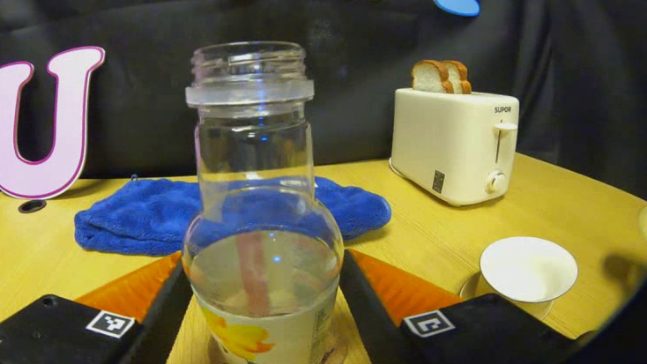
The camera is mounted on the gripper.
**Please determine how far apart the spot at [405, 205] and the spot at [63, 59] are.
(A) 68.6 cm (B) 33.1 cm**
A

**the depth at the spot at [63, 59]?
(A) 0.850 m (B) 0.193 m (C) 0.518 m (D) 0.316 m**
D

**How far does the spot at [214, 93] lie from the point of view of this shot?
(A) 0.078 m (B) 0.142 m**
A

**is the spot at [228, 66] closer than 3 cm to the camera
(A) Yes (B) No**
B

